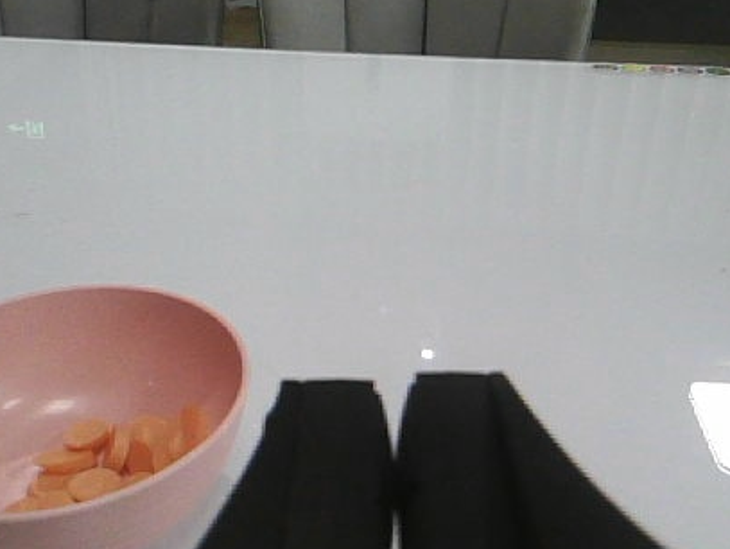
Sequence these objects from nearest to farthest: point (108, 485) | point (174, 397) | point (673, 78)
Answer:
1. point (108, 485)
2. point (174, 397)
3. point (673, 78)

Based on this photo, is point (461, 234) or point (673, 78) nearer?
point (461, 234)

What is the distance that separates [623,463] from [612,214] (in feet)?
0.80

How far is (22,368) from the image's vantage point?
376mm

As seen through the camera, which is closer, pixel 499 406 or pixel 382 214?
pixel 499 406

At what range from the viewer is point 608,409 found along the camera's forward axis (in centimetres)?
41.6

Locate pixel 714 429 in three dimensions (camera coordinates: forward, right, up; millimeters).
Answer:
(407, 158, -69)

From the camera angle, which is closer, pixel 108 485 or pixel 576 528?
pixel 576 528

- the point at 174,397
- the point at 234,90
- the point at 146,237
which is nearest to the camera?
the point at 174,397

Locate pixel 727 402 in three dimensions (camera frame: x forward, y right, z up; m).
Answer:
(0.424, 0.171, -0.060)

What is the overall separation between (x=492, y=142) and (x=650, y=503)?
1.249 feet

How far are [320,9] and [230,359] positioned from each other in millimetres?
963

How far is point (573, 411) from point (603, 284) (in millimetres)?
122

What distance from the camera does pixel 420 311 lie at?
0.48 m

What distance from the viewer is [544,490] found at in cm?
9.1

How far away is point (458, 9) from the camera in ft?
4.16

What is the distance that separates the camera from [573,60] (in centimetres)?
117.9

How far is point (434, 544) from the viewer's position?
9.1cm

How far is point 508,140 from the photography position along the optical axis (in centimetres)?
69.8

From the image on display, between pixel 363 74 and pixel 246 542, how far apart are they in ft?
2.56

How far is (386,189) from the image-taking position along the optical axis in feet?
2.02

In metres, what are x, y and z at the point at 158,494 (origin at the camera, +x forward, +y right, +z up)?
(0.296, -0.067, -0.071)

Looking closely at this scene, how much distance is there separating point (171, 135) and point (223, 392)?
36.9cm
